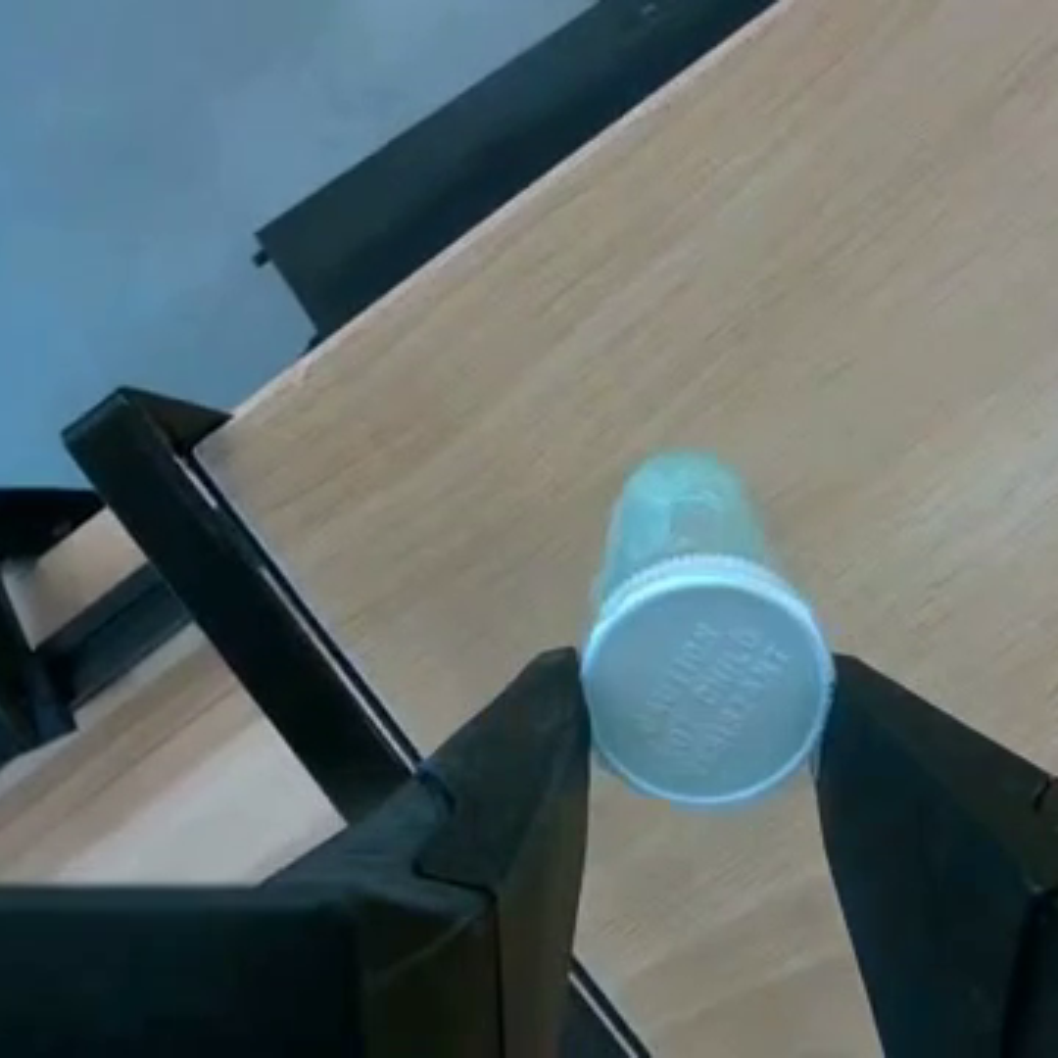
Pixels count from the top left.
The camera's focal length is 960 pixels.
Query: how wide is the white cap, more than 0.056 m?
a) No
b) Yes
Result: a
Query: In this picture, how far from the camera is the white cap?
a) 0.32 m
b) 0.10 m
c) 0.17 m
Result: b
